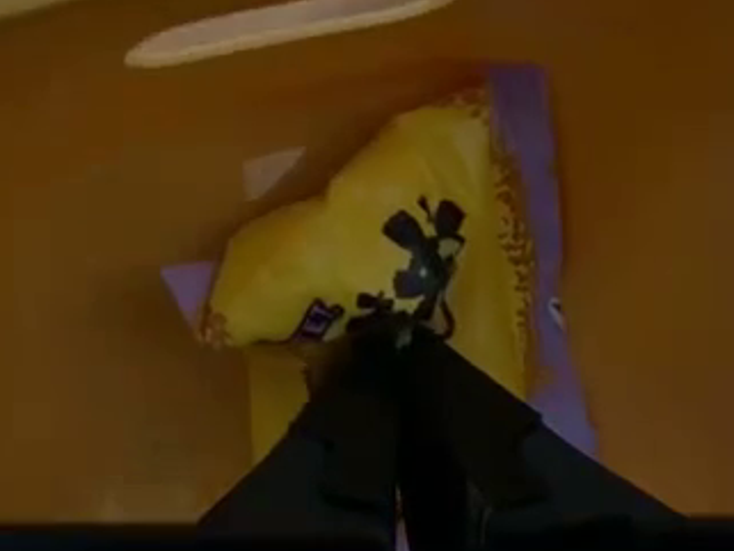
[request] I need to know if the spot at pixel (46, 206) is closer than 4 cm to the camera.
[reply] no
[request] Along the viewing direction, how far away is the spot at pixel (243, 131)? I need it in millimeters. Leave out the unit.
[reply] 114
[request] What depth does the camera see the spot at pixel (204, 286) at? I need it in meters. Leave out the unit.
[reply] 0.11
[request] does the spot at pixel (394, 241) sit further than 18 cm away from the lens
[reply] no
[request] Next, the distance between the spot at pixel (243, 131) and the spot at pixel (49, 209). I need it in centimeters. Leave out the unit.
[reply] 3
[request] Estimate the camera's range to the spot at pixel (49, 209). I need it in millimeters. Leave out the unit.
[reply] 107
